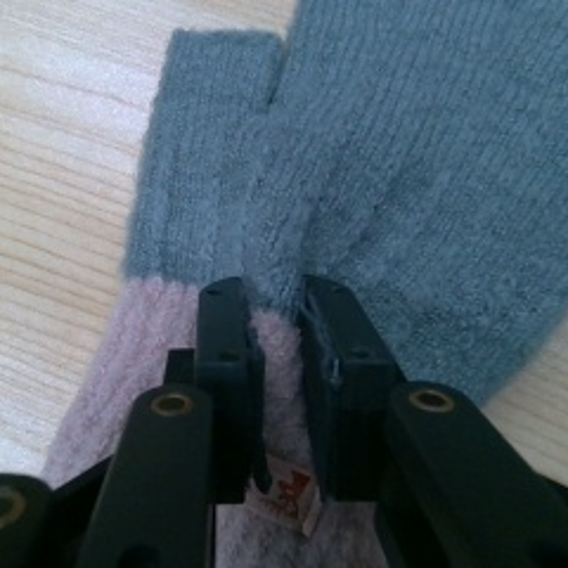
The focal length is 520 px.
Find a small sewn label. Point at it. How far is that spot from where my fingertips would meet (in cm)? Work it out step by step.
Where the fingertips would meet: at (269, 313), depth ≈ 11.2 cm
Small sewn label: at (287, 505), depth ≈ 9.3 cm
Forward = object depth − fingertip depth = 9.3 − 11.2 = -1.9 cm
Right of the fingertips ≈ 0.2 cm
Down from the fingertips ≈ 3.4 cm
Straight-line distance = √(forward² + right² + down²) = √((-1.9)² + 0.2² + 3.4²) = 3.9 cm
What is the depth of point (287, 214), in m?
0.101
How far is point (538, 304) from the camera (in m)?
0.093
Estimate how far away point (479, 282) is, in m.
0.095
